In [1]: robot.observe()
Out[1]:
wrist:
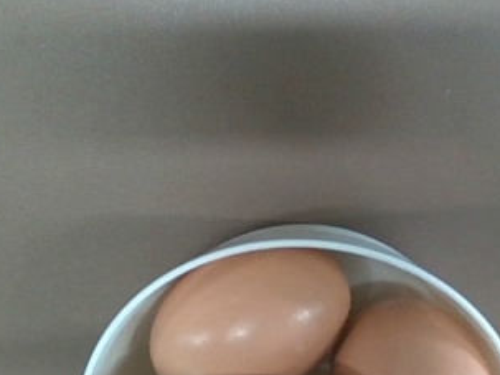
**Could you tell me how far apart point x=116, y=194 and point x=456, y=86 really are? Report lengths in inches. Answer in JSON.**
{"answer_in": 4.1}

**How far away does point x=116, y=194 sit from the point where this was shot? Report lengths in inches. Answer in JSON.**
{"answer_in": 7.8}

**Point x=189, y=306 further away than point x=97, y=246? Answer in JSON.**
{"answer": false}

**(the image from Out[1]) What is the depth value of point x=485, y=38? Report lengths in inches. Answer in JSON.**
{"answer_in": 6.9}

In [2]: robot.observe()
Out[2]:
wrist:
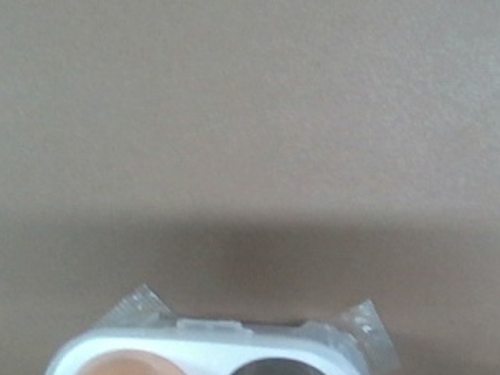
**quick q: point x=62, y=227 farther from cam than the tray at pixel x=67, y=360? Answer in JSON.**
{"answer": true}

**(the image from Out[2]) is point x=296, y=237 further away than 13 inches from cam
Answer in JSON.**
{"answer": false}

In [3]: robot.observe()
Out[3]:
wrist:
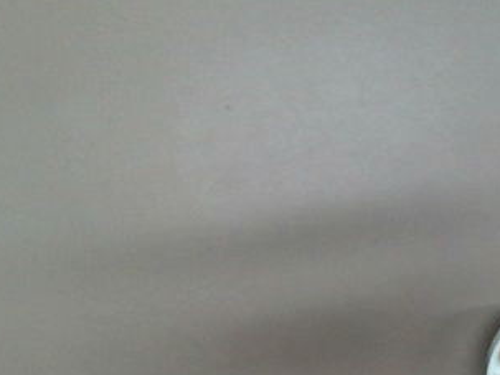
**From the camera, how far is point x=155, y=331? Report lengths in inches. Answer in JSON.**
{"answer_in": 19.0}

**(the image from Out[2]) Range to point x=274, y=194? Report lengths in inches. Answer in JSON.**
{"answer_in": 8.5}

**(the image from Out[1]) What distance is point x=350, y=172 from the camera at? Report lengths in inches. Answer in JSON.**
{"answer_in": 7.4}

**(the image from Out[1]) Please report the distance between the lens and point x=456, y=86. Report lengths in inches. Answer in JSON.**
{"answer_in": 7.0}

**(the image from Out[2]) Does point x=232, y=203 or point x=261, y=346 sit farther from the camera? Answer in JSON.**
{"answer": "point x=232, y=203"}

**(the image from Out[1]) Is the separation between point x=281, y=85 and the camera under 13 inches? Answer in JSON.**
{"answer": true}

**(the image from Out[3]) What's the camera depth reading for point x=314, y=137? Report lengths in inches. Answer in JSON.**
{"answer_in": 18.2}

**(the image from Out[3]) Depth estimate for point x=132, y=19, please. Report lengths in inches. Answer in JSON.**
{"answer_in": 18.7}

